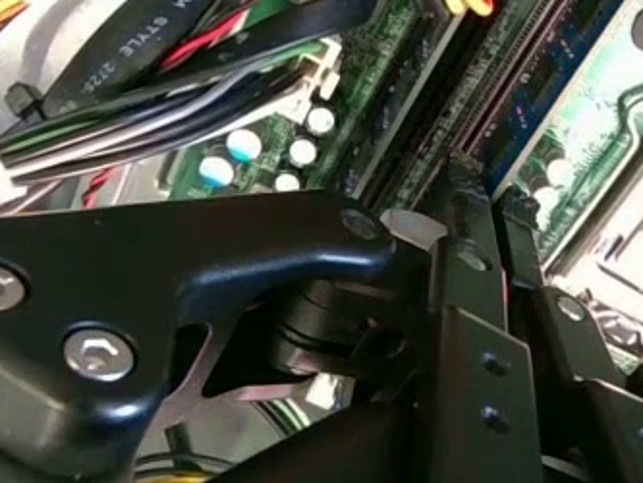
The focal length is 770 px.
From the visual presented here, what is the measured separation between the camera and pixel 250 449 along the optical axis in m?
0.246

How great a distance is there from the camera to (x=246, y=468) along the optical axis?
75 mm

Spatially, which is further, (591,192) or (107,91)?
(591,192)

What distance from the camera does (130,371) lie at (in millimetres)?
74

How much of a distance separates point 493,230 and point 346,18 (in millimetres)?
44

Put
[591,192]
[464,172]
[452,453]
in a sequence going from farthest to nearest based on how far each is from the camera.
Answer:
[591,192] > [464,172] > [452,453]

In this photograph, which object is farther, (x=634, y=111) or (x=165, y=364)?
(x=634, y=111)

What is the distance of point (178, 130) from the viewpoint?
0.414ft

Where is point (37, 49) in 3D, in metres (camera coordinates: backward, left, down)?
(-0.195, 0.068, -0.046)

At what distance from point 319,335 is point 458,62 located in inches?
3.11

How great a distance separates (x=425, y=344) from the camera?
0.099m

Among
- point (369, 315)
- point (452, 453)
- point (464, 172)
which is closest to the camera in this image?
point (452, 453)

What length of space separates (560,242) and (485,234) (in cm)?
6.1

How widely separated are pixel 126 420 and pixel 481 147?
124 millimetres

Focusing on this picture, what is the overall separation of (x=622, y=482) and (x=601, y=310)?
4.73 inches

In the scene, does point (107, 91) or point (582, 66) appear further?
point (582, 66)

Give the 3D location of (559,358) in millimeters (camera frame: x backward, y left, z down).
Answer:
(-109, -35, 17)

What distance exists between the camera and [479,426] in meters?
0.081

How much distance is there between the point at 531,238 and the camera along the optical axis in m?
0.145

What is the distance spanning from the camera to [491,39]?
162mm

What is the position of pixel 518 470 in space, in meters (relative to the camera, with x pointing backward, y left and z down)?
(-0.076, -0.020, 0.023)

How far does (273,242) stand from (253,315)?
0.015 m

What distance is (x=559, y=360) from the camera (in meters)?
0.109
